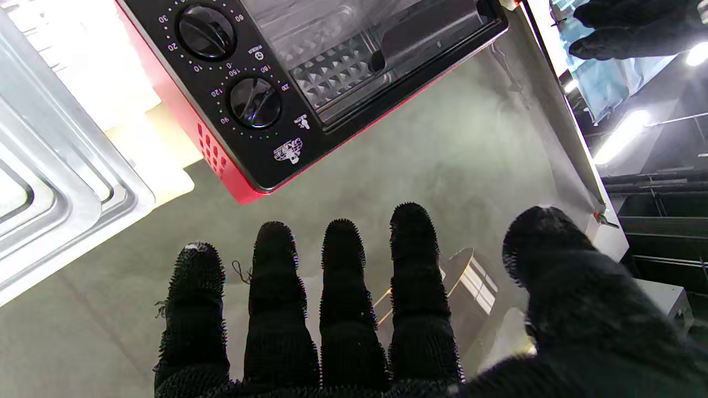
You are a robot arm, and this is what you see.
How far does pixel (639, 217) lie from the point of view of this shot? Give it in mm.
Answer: Approximately 2949 mm
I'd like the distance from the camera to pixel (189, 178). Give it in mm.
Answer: Approximately 543 mm
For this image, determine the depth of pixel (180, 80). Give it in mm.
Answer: Approximately 206 mm
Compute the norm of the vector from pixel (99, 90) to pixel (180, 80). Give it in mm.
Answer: Approximately 216 mm
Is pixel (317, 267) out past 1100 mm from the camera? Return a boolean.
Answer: False
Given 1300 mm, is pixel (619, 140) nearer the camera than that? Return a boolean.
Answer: False
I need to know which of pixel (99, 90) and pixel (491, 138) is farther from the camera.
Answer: Pixel (491, 138)
